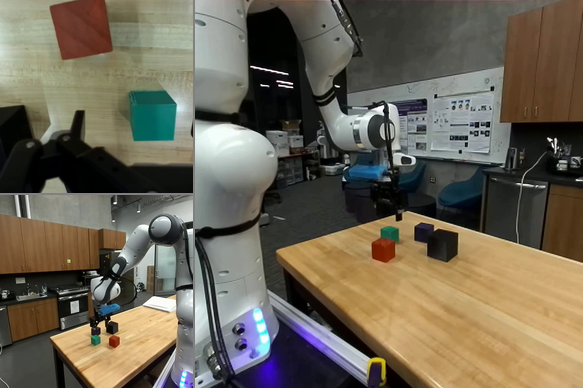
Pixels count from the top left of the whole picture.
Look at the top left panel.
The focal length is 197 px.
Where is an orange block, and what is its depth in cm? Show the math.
Location: (82, 30)
Opposite edges: (55, 33), (108, 23)
Size in the image = sqrt((108 - 55)**2 + (33 - 23)**2) = 54 px
Real size ~ 4.7 cm
Depth = focal length * real size / size in the image = 197 * 4.7 / 54 = 17.1 cm
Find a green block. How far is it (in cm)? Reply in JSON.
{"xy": [153, 121], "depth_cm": 19.7}
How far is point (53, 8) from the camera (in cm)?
16.6
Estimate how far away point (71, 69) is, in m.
0.241
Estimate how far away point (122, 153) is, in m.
0.278
